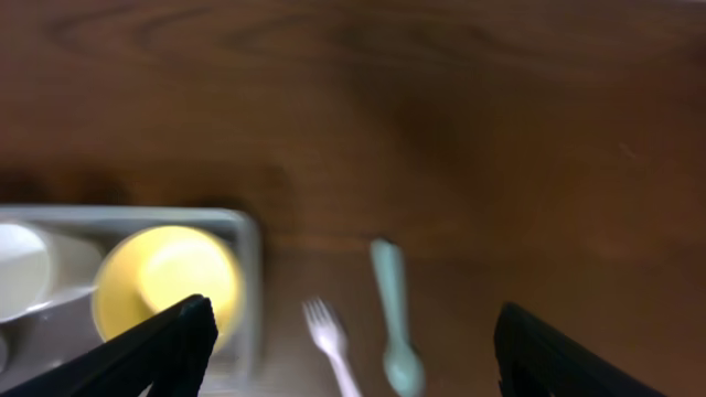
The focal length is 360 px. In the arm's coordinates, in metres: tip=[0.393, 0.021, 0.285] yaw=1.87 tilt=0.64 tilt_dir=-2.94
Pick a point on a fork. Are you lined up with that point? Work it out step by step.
Fork: at (331, 341)
Spot straight below the gripper: (330, 286)
Gap right in the image ≈ 0.001 m
Gap up in the image ≈ -0.055 m
Image right, in the arm's axes = (cos(yaw), sin(yaw)) = (cos(1.87), sin(1.87)) = (-0.295, 0.956)
Image up, in the arm's axes = (-sin(yaw), cos(yaw)) = (-0.956, -0.295)
Move = gap right * image right + gap up * image up = 0.001 * (-0.295, 0.956) + (-0.055) * (-0.956, -0.295) = (0.052, 0.017) m
Goal = tip + move = (0.393, 0.021) + (0.052, 0.017) = (0.445, 0.038) m
Distance to move = sqrt(0.052^2 + 0.017^2) = 0.055 m
Lined up (within 0.02 m)? 0.055 >= 0.02, so no
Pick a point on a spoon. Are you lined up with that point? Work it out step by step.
Spoon: at (394, 320)
Spot straight below the gripper: (330, 286)
Gap right in the image ≈ 0.068 m
Gap up in the image ≈ -0.035 m
Image right, in the arm's axes = (cos(yaw), sin(yaw)) = (cos(1.87), sin(1.87)) = (-0.295, 0.956)
Image up, in the arm's axes = (-sin(yaw), cos(yaw)) = (-0.956, -0.295)
Move = gap right * image right + gap up * image up = 0.068 * (-0.295, 0.956) + (-0.035) * (-0.956, -0.295) = (0.013, 0.075) m
Goal = tip + move = (0.393, 0.021) + (0.013, 0.075) = (0.406, 0.096) m
Distance to move = sqrt(0.013^2 + 0.075^2) = 0.076 m
Lined up (within 0.02 m)? 0.076 >= 0.02, so no
